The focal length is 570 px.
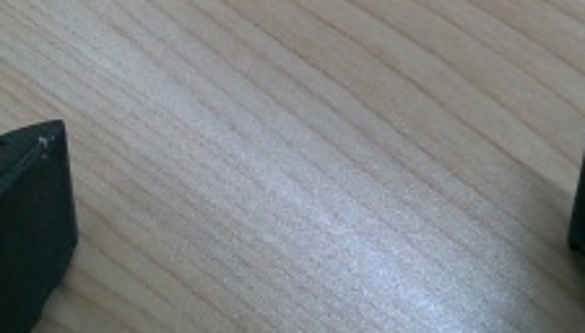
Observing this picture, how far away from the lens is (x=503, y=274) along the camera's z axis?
10.1cm

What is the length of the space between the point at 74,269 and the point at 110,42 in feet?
0.15

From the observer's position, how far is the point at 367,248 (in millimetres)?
101

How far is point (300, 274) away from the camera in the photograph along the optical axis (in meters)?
0.10

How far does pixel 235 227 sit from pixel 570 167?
6.4cm

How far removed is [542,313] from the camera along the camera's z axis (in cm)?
9.8

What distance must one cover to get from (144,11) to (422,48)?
0.197ft

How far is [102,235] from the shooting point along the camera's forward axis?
0.331 ft

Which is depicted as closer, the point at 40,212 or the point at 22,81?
the point at 40,212

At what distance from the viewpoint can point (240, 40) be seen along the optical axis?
11.7cm

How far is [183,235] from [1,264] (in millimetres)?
38

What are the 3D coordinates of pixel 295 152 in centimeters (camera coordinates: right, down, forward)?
(0.0, -0.3, 10.8)

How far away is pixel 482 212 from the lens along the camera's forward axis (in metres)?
0.10

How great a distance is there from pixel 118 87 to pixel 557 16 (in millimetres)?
94

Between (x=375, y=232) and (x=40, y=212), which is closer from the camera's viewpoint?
(x=40, y=212)

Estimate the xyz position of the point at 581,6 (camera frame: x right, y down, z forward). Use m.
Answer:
(0.063, -0.035, 0.123)

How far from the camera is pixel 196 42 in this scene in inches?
4.59

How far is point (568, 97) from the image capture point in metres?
0.11

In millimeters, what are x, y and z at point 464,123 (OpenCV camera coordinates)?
(33, -9, 111)

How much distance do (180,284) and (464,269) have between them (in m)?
0.05
